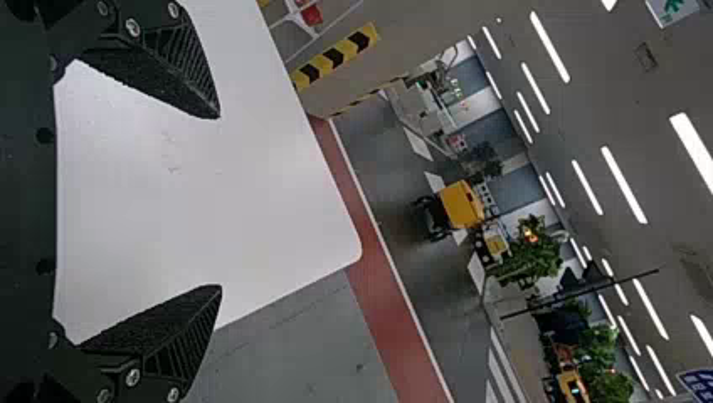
Which one's nearer, the point at (219, 24) or the point at (365, 76)?
The point at (219, 24)
Distance of the point at (374, 193) relative to the point at (464, 242)?
4.41 meters
Which is at less depth: the point at (587, 36) or the point at (374, 193)?
The point at (374, 193)
By what amount is the point at (464, 242) deeper than the point at (340, 123)?
3.83 meters
